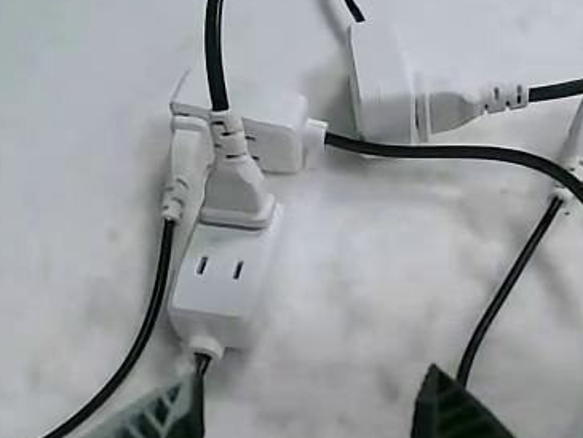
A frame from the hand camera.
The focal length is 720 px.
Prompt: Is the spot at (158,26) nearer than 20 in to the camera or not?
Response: Yes

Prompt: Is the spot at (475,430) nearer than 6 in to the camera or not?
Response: Yes

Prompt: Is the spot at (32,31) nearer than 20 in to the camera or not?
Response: Yes

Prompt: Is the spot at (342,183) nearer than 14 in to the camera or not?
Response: Yes

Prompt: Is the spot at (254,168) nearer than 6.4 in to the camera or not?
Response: No

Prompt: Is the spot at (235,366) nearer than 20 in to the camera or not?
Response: Yes

